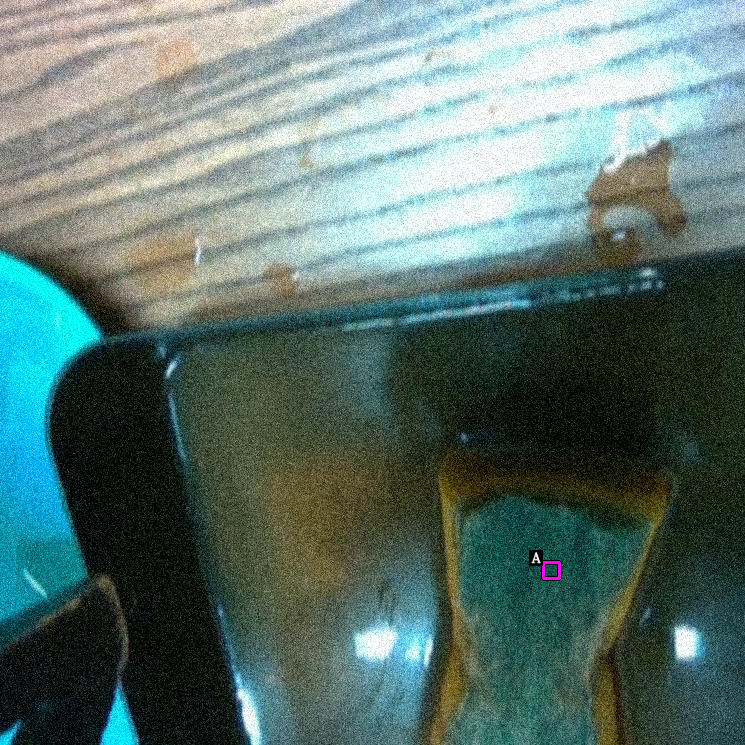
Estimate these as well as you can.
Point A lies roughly 2.5 inches from the fingertips.
